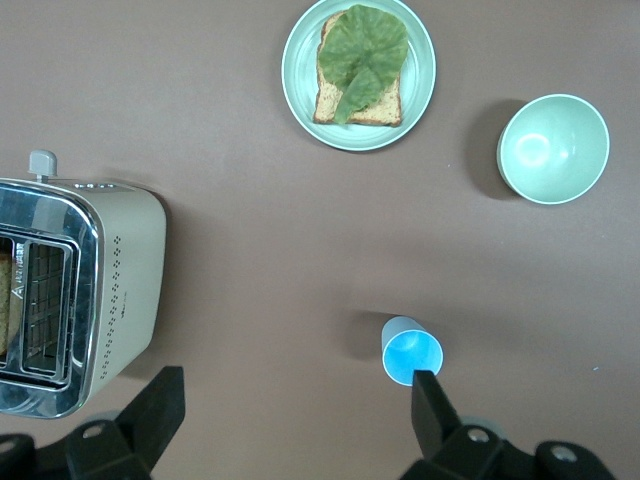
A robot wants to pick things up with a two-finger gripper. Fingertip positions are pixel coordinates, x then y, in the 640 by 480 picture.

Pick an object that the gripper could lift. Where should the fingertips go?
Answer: [[392, 314], [399, 345]]

